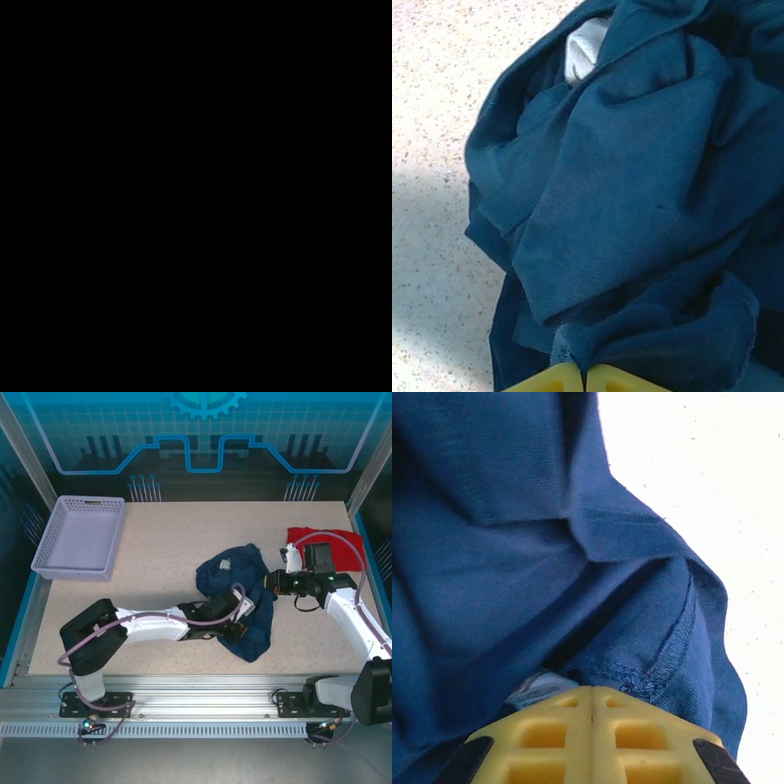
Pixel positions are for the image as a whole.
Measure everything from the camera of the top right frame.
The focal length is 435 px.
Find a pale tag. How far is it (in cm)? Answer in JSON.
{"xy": [584, 50], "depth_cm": 23.7}
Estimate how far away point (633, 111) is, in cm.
17.5
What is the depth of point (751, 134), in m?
0.185
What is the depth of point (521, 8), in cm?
34.7
